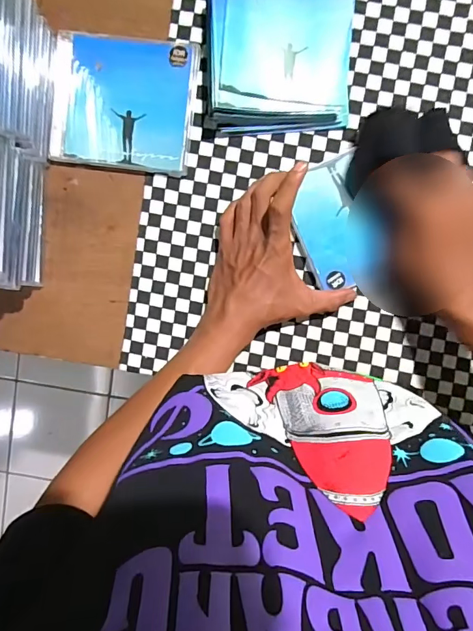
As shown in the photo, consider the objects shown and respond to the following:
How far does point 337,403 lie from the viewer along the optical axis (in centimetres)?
28.6

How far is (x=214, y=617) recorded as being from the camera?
5.80 inches

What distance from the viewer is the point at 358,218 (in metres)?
0.415

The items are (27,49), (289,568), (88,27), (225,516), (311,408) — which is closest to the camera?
(289,568)

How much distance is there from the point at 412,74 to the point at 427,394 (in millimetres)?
319

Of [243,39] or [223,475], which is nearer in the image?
[223,475]

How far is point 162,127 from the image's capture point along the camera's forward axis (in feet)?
1.394

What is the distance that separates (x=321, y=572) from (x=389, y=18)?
48.3 centimetres

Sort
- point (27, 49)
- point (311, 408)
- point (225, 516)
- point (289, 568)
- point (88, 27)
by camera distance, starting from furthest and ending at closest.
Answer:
point (88, 27) → point (27, 49) → point (311, 408) → point (225, 516) → point (289, 568)

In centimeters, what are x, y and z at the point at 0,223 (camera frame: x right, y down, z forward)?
(-21.1, -8.2, 37.6)

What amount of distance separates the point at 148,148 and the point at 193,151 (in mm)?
46

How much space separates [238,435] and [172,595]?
4.11 inches

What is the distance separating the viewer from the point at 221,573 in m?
0.165

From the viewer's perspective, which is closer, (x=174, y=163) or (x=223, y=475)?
(x=223, y=475)

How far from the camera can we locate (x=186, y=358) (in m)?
0.379

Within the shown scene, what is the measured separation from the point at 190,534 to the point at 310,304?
0.262 m

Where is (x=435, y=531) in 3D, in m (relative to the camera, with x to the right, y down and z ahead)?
(0.090, 0.098, 0.190)

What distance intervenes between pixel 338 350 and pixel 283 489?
240mm

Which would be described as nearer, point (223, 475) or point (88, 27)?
point (223, 475)

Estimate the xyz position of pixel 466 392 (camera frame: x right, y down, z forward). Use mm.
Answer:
(232, 77, 423)

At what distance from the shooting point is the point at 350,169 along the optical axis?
41.1cm

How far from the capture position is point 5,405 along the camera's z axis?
1620 mm

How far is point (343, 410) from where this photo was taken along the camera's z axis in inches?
11.06
